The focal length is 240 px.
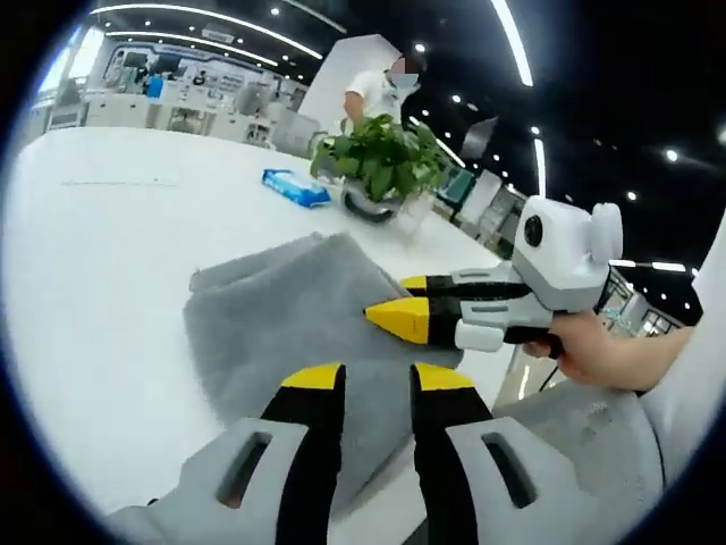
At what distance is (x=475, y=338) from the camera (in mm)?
137

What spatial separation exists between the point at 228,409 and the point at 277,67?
6.668 metres

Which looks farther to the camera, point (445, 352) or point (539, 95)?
point (539, 95)

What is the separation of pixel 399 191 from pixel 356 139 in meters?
0.181

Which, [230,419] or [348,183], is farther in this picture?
[348,183]

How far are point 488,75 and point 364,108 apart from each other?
2.882m

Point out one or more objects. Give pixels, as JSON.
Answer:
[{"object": "white table", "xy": [91, 261]}]

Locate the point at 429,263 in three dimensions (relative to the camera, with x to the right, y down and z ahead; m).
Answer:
(0.149, -0.001, 0.619)

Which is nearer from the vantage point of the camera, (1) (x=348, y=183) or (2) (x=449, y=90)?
(1) (x=348, y=183)

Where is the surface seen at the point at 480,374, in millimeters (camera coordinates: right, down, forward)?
(161, 163, 306)

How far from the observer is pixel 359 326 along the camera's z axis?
0.172 m

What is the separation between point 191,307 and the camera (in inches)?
5.77

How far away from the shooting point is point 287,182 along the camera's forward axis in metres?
0.533

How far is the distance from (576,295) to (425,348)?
0.379 ft

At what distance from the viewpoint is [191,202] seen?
1.007ft

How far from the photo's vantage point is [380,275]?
7.69 inches

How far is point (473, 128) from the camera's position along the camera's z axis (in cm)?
178.8

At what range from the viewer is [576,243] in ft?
0.362
